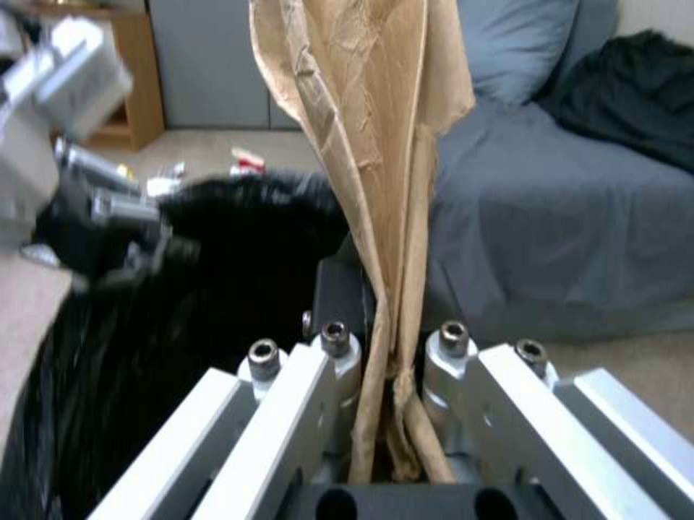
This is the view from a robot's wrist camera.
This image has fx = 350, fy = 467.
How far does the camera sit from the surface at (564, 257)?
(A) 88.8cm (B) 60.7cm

(B)

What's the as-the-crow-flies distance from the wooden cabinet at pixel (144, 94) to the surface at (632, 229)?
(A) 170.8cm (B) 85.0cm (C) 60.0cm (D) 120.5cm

(A)

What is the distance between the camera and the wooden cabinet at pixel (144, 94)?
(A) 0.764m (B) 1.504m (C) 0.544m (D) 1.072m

(B)

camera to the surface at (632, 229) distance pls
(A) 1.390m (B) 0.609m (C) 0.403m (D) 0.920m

(B)

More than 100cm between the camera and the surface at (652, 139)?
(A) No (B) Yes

(A)

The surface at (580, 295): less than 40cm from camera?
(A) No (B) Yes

(A)

